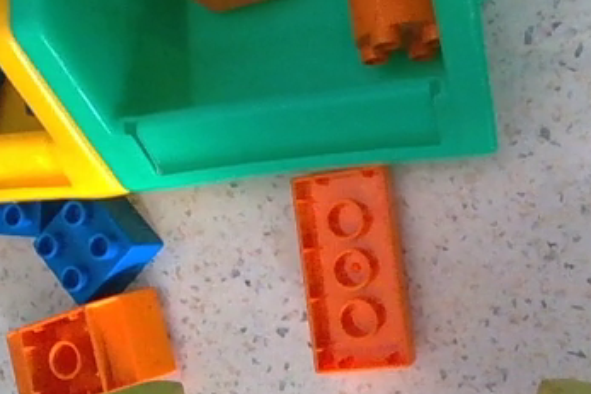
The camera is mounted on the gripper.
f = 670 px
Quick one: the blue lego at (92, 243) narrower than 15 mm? No
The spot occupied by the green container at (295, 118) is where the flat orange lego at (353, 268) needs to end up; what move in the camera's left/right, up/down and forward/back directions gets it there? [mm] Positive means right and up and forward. [-17, +47, -28]
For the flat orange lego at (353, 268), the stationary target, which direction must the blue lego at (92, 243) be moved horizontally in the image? right
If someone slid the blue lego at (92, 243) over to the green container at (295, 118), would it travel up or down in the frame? up
